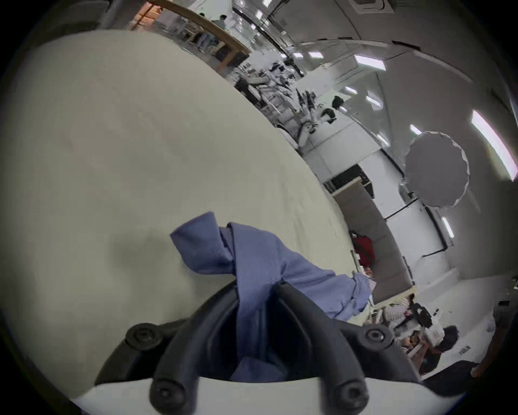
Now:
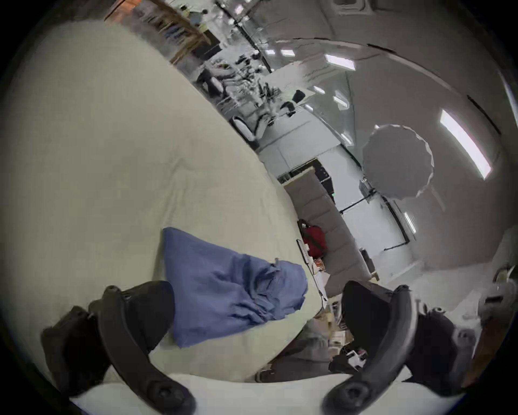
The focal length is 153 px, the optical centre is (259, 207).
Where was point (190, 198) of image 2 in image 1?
[304, 230]
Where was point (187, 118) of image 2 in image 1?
[270, 147]
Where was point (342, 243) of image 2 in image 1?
[388, 252]
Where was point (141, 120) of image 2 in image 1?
[251, 158]
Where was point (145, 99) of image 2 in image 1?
[239, 131]
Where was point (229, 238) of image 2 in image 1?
[326, 258]
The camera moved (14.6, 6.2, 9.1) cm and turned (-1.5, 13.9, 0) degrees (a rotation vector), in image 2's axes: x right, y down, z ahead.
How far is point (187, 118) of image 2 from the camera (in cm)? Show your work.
In image 1: (270, 147)
Lens distortion: too large to triangulate
Depth ≈ 40.8 cm
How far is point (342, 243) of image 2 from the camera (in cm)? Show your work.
In image 1: (388, 252)
Lens distortion: too large to triangulate
Depth ≈ 103.1 cm
